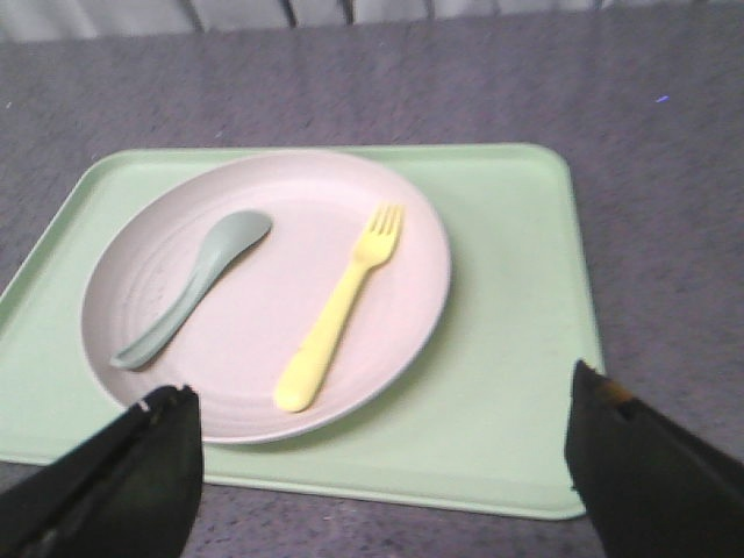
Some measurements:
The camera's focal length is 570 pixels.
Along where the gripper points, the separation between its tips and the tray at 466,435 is 149 millimeters.
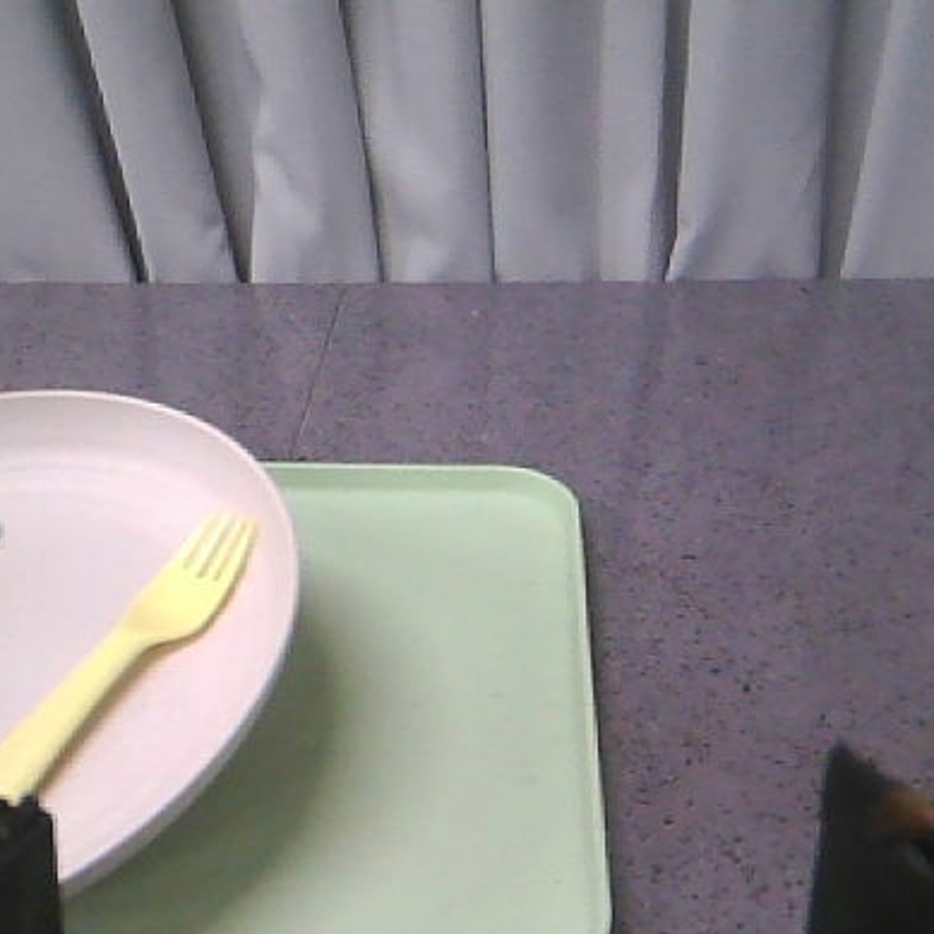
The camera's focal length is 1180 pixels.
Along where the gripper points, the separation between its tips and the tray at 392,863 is 201 millimeters.
